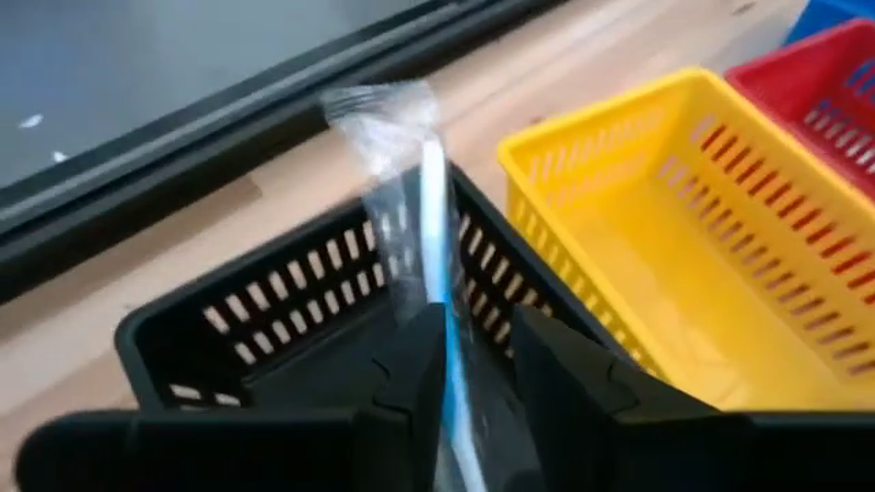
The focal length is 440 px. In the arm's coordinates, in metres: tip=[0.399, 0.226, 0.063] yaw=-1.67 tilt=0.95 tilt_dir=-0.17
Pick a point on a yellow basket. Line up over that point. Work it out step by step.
Yellow basket: at (693, 224)
Spot straight below the gripper: (452, 399)
Error right in the picture ≈ 0.117 m
Error up in the picture ≈ 0.083 m
Picture right, in the arm's axes = (cos(yaw), sin(yaw)) = (cos(-1.67), sin(-1.67)) = (-0.099, -0.995)
Picture up, in the arm's axes = (-sin(yaw), cos(yaw)) = (0.995, -0.099)
Move = error right × picture right + error up × picture up = 0.117 × (-0.099, -0.995) + 0.083 × (0.995, -0.099) = (0.071, -0.125) m
Goal = tip + move = (0.399, 0.226) + (0.071, -0.125) = (0.470, 0.101) m
Length of the move = √(0.071² + (-0.125)²) = 0.144 m
Lined up already (within 0.02 m)? 0.144 ≥ 0.02, so no
